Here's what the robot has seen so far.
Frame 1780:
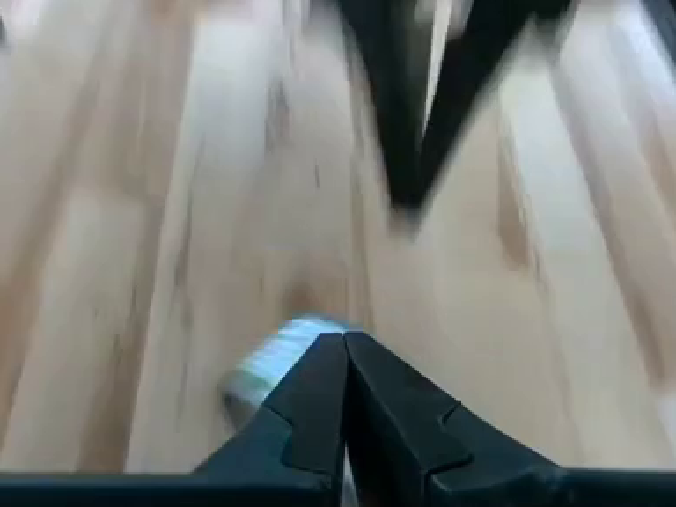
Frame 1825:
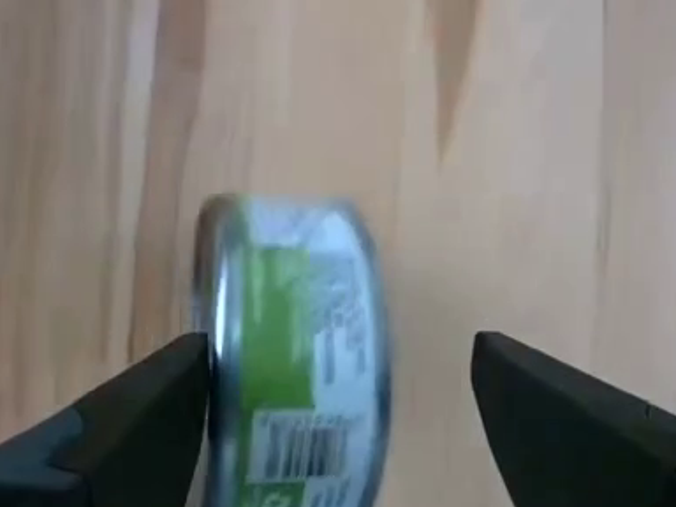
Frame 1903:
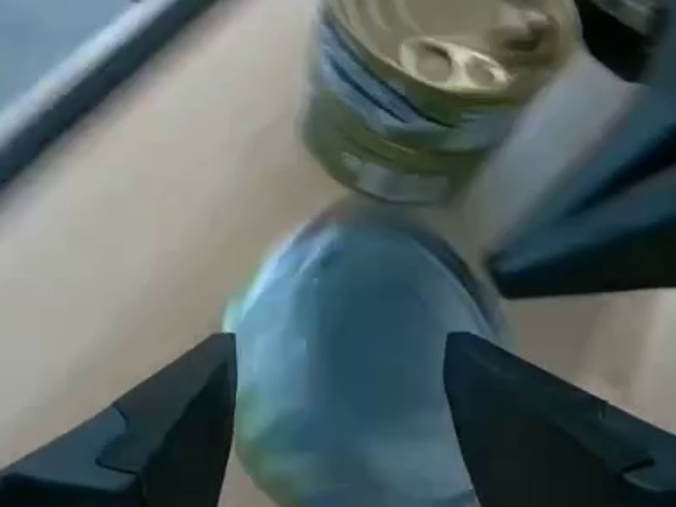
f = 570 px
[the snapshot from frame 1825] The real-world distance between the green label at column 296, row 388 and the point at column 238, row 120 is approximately 4 inches.
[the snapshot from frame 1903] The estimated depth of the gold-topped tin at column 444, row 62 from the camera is 7 inches.
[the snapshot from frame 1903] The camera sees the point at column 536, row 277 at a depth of 5 inches.
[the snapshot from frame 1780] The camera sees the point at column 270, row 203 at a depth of 11 inches.
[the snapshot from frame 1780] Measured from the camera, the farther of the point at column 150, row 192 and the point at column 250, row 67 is the point at column 250, row 67.
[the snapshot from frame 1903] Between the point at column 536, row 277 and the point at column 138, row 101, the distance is 13 inches.
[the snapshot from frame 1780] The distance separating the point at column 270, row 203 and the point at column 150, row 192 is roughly 2 inches.
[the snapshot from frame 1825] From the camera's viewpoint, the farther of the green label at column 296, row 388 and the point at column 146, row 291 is the point at column 146, row 291.
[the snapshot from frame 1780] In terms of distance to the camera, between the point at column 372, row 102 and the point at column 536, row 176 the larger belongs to the point at column 536, row 176.
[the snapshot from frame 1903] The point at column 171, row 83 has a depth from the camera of 16 inches.
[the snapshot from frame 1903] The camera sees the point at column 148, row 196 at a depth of 14 inches.
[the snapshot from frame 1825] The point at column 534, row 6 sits 9 inches from the camera.
